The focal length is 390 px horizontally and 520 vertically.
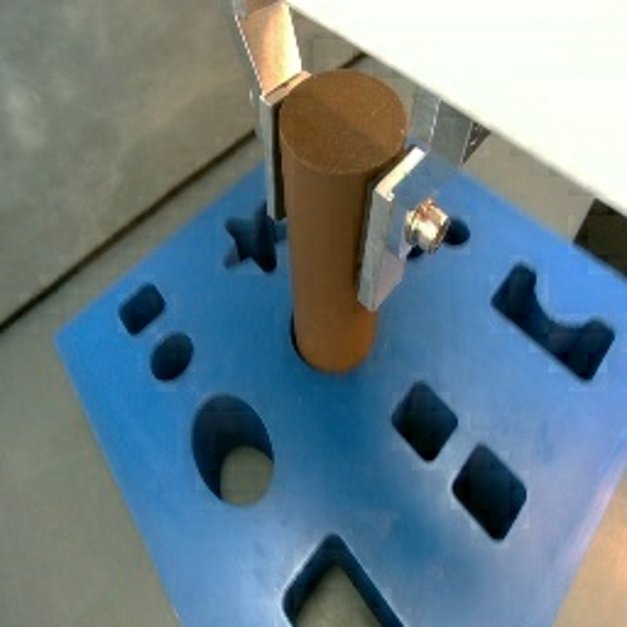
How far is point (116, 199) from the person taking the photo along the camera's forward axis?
305 millimetres

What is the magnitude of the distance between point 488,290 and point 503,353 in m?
0.03

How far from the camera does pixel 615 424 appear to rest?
0.530ft

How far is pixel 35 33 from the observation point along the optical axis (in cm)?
27.8

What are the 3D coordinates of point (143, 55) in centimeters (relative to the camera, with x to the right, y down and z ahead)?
(-13.2, -15.9, 30.9)

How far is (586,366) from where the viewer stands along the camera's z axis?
19.5cm

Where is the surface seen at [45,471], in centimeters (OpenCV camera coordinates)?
(-15.6, 7.0, 22.8)

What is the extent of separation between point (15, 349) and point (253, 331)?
0.637ft

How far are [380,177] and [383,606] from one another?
0.12m

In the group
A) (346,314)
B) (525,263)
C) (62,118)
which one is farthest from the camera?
(62,118)

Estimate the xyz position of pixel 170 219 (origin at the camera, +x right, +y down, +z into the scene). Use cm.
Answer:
(-11.2, -6.0, 31.5)

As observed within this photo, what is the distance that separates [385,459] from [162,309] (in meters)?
0.14

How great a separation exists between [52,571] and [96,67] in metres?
0.27

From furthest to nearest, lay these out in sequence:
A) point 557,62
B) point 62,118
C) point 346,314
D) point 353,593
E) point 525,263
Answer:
point 62,118
point 525,263
point 353,593
point 346,314
point 557,62

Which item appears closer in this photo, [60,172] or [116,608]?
[116,608]

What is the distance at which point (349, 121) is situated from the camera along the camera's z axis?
12.5 centimetres

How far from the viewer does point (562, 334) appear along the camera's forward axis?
191 mm

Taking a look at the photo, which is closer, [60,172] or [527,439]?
[527,439]

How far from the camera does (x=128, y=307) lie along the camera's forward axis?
0.717 ft

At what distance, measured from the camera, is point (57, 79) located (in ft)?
0.93

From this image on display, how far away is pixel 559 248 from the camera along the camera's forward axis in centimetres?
20.7

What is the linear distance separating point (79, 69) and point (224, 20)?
0.12 m

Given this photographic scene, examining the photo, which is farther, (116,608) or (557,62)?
(116,608)
